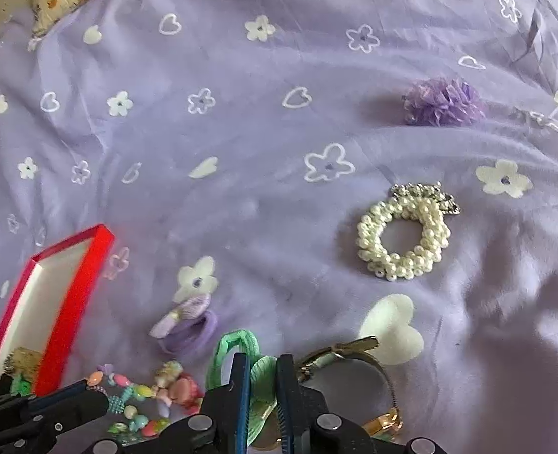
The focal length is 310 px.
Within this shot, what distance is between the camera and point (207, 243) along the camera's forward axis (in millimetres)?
251

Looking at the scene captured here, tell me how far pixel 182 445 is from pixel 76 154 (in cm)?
54.9

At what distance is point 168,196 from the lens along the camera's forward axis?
330 mm

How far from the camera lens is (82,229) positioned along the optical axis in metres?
0.40

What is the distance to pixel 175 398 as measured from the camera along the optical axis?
0.514ft

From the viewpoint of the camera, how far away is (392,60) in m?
0.34

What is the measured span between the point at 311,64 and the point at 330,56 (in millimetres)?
29

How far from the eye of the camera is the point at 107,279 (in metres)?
0.30

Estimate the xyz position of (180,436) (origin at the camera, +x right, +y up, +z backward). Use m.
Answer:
(-0.025, -0.053, -0.063)

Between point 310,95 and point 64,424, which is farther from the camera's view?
point 310,95

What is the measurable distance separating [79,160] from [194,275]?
1.296 ft

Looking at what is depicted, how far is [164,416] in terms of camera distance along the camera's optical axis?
15.6 centimetres

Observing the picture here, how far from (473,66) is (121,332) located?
0.51 meters

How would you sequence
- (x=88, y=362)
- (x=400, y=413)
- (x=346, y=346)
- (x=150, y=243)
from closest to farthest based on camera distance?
(x=400, y=413), (x=346, y=346), (x=88, y=362), (x=150, y=243)

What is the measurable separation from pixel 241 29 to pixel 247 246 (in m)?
0.35

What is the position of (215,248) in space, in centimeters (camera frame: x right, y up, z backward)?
(-5.1, -1.7, -24.3)

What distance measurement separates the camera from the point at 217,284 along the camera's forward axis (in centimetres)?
21.5

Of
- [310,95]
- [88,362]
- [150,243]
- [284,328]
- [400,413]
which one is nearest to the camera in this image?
[400,413]

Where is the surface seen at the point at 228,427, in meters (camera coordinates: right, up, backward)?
(-0.013, -0.053, -0.069)

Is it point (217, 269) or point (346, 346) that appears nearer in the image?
point (346, 346)

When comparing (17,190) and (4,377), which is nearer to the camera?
(4,377)

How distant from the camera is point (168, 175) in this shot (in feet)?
1.17

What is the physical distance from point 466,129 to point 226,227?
22.8 centimetres
